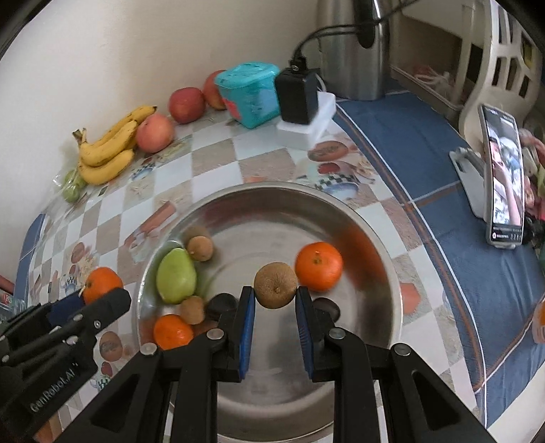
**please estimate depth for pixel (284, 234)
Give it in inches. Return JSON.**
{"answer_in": 8.4}

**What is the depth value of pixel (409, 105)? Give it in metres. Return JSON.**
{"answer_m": 0.298}

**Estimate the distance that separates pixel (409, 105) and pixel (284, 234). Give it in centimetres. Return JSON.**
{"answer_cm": 34.0}

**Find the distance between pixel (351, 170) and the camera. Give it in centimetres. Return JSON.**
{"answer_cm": 24.1}

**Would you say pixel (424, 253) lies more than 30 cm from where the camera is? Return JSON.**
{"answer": false}

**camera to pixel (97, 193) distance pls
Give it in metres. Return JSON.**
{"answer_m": 0.338}

